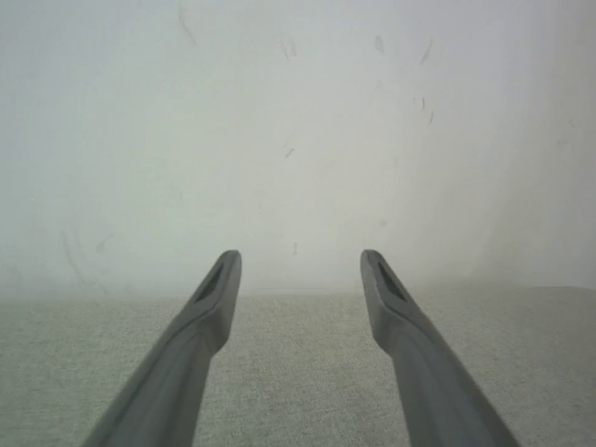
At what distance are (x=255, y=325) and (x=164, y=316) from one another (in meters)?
0.076

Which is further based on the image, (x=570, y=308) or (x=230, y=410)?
(x=570, y=308)

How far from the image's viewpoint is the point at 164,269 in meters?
0.384

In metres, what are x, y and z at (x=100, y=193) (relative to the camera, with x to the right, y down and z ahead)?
(-0.209, -0.032, 0.330)

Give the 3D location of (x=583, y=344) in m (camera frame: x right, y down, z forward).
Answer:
(0.283, 0.121, 0.283)

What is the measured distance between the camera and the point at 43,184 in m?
0.314

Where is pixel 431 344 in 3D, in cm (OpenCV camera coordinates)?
(3.0, 2.7, 6.7)

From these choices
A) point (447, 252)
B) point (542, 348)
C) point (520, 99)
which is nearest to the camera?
point (542, 348)

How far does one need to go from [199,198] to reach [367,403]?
269 millimetres

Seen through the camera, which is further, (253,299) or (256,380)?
(253,299)

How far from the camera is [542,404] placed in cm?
20.3

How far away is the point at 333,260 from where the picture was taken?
44.1 centimetres

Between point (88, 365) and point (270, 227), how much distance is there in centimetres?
23.5

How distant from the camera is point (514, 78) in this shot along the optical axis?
39.2 cm

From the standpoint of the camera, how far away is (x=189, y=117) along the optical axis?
0.318m

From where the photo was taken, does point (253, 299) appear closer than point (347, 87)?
Yes

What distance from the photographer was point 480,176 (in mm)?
446

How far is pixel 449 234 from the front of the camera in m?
0.480

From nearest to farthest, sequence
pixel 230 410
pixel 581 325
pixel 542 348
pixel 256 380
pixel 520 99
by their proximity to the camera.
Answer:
pixel 230 410, pixel 256 380, pixel 542 348, pixel 581 325, pixel 520 99

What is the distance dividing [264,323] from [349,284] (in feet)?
0.754

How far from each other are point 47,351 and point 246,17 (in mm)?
321

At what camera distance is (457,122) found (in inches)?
15.66

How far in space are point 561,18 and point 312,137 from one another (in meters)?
0.388
